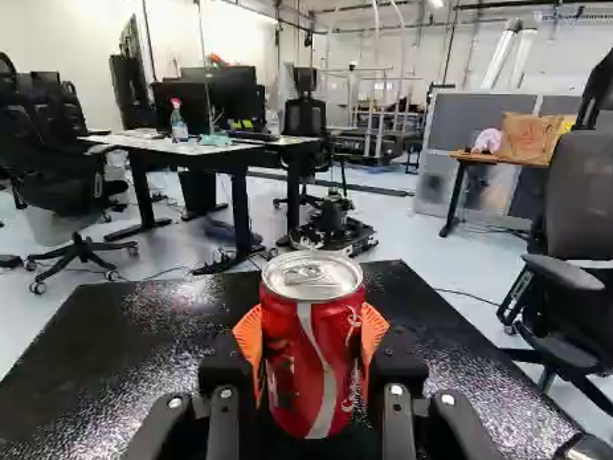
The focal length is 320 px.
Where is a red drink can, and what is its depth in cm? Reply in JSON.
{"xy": [315, 390], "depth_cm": 17.2}
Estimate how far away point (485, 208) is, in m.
3.136
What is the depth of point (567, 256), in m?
1.106
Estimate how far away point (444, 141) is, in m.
3.062
